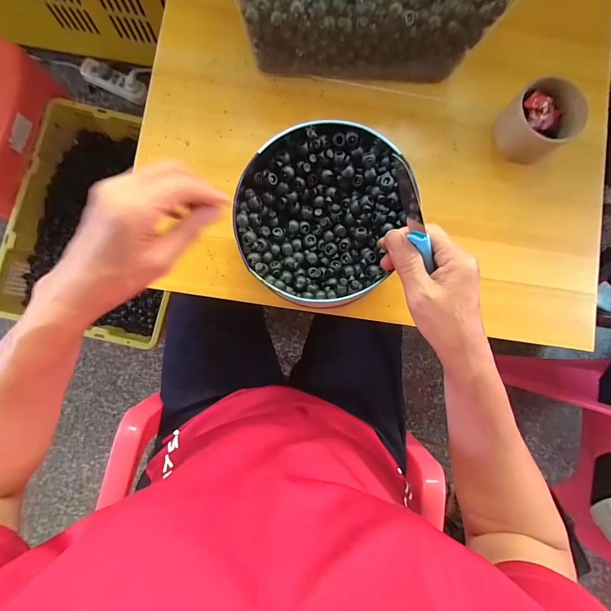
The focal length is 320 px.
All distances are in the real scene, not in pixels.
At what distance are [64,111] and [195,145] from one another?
1.811ft

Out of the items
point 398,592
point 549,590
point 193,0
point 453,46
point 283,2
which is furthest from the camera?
point 193,0

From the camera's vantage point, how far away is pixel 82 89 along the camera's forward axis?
3.081 feet

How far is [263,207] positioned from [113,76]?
0.91m

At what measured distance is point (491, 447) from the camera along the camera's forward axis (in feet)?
0.98

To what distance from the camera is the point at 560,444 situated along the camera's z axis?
0.90 metres

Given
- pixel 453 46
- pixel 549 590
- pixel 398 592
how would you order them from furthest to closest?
pixel 453 46, pixel 549 590, pixel 398 592

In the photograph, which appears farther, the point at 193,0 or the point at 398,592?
the point at 193,0

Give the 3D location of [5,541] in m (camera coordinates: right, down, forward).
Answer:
(-0.222, 0.174, 0.240)

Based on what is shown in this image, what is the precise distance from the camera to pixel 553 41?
459 mm

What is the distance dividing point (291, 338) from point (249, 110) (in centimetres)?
61.6

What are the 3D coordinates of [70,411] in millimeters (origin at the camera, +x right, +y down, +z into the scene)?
(-621, 280, 860)

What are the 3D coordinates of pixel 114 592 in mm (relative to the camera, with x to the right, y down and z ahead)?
(-94, 141, 160)

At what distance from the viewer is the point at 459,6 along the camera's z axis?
0.34 m

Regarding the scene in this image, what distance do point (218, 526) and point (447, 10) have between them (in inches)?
19.94

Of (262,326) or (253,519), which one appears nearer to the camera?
(253,519)

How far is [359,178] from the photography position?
1.172 feet

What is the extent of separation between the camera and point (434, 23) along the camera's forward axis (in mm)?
341

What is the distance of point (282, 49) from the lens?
370 mm

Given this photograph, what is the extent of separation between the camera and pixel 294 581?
17.6 centimetres

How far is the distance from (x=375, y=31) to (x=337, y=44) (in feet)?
0.14

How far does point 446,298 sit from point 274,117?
0.32m

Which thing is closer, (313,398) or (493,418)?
(493,418)
